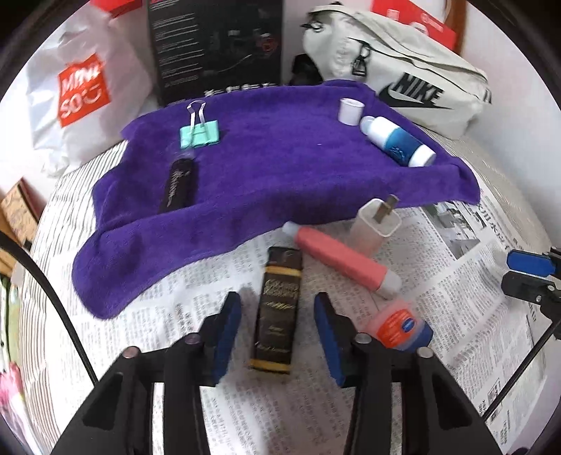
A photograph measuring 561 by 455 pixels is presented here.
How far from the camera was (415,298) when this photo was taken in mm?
124

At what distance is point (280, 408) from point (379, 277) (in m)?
0.096

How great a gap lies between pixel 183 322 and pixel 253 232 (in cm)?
7.3

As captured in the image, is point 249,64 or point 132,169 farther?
point 249,64

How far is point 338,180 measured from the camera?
0.131 metres

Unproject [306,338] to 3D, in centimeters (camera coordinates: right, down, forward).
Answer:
(1.7, 5.4, 11.4)

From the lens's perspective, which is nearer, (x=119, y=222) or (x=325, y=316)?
(x=325, y=316)

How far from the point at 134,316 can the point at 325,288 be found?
0.422ft

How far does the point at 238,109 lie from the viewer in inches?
9.40

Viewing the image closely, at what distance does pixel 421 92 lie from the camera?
22.5 cm

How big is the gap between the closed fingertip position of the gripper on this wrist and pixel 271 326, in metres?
0.023

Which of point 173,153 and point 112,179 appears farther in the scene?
point 173,153

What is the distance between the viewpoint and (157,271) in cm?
12.7

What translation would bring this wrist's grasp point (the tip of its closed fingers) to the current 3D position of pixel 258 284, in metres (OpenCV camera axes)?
(-0.012, -0.009, 0.002)

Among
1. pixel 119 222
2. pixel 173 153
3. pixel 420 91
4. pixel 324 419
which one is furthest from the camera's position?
pixel 420 91

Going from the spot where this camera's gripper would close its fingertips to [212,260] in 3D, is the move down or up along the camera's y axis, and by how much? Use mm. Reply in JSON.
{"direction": "up", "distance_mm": 23}

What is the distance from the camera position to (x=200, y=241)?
0.127m

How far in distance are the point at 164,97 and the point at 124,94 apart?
3.22 inches

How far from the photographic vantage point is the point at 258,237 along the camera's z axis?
0.150 meters

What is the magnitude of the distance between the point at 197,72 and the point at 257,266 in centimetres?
32.3

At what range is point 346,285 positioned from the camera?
0.131 m

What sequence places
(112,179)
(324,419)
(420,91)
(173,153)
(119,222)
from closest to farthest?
(324,419), (119,222), (112,179), (173,153), (420,91)

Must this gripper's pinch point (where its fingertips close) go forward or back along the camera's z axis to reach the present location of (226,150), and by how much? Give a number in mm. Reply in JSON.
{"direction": "forward", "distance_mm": 70}

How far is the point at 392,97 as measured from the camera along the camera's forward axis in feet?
0.830

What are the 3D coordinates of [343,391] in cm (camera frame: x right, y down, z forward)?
(3.7, 8.2, 9.4)

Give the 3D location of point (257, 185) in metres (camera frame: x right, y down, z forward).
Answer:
(-0.016, -0.047, 0.172)

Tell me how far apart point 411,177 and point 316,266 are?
107mm
